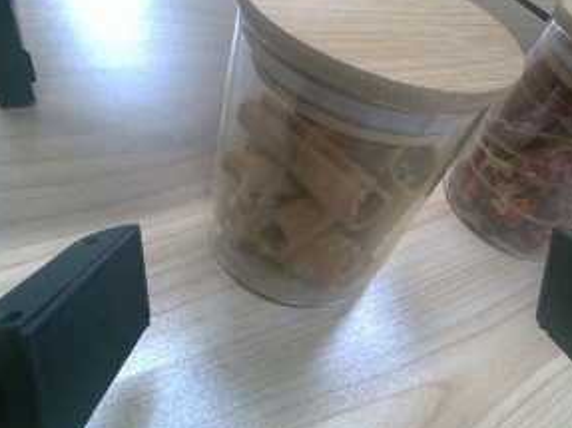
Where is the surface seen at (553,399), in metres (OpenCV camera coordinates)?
(0.078, 0.054, 0.122)

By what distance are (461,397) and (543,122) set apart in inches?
3.45

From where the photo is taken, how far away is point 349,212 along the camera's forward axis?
9.8cm

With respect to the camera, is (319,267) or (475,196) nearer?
(319,267)

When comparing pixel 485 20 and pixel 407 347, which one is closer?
pixel 485 20

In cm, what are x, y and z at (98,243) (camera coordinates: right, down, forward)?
(-3.5, 0.6, 8.2)

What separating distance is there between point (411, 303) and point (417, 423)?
3.5 centimetres

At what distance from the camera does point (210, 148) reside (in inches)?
6.40

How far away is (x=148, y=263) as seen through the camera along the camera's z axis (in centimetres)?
12.6

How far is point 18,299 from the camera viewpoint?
0.065 meters

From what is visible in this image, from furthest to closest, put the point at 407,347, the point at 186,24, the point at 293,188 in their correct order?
the point at 186,24, the point at 407,347, the point at 293,188

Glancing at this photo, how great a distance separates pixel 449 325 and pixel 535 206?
0.053 m

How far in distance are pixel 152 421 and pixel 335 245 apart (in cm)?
5.9

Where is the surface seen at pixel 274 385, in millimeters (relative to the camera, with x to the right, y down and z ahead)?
(-3, 44, 111)

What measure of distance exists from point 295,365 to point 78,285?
6.5cm

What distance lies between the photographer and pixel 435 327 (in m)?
0.130

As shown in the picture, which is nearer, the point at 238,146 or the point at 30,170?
the point at 238,146

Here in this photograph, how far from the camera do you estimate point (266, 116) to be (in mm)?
90

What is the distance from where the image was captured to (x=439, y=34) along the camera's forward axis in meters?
0.087

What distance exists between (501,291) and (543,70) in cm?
7.3

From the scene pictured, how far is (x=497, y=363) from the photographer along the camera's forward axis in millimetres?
127

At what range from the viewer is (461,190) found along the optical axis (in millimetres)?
165

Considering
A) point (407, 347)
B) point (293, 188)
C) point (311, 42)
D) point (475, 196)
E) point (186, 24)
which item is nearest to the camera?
point (311, 42)
